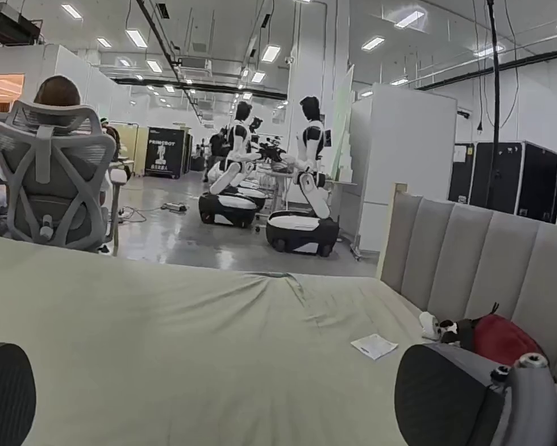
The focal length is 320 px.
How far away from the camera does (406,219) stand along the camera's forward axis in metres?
1.11

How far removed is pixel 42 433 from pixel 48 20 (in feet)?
26.82

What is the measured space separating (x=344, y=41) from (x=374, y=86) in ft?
11.15

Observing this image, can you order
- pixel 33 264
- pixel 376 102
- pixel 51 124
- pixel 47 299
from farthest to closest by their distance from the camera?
pixel 376 102, pixel 51 124, pixel 33 264, pixel 47 299

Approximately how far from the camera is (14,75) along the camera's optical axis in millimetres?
4683

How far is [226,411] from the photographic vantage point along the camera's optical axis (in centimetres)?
48.3

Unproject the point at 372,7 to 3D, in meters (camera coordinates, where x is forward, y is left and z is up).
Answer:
(5.848, -2.251, 4.518)

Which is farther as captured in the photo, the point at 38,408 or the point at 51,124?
the point at 51,124

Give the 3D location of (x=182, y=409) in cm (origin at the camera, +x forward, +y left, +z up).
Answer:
(46.2, 14.2, -31.0)

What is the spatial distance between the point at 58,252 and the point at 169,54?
292.48 inches

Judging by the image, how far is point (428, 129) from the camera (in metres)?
3.07

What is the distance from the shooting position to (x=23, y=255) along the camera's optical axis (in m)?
0.86

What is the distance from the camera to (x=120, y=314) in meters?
0.70

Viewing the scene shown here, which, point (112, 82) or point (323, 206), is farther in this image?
point (112, 82)

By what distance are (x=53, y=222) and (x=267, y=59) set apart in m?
6.93

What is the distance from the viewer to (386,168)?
316.3cm

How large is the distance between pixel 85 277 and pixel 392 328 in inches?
35.29

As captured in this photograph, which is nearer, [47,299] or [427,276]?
[47,299]

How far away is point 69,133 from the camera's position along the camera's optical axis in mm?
967

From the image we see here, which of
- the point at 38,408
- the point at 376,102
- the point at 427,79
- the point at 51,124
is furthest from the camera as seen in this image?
the point at 427,79

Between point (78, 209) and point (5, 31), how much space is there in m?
6.64

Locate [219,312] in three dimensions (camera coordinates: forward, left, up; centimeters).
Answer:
(83.1, 15.1, -23.8)

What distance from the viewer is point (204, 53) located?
7.14 meters
